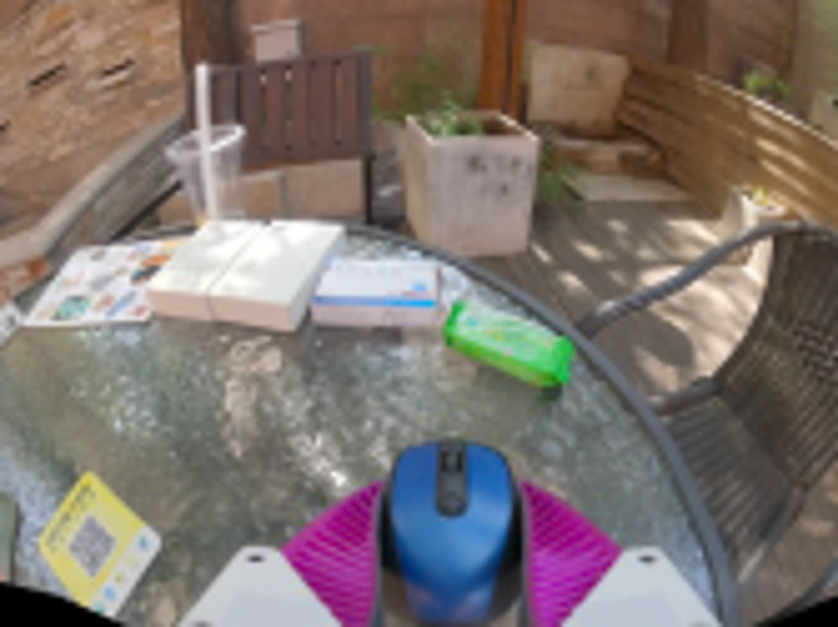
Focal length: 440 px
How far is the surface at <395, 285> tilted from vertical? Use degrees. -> 88 degrees
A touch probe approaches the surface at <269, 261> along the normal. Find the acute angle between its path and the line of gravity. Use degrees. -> 2 degrees
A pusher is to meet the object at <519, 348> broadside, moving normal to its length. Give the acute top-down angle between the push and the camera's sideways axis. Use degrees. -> 64 degrees
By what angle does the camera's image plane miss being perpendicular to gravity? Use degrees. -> 50 degrees
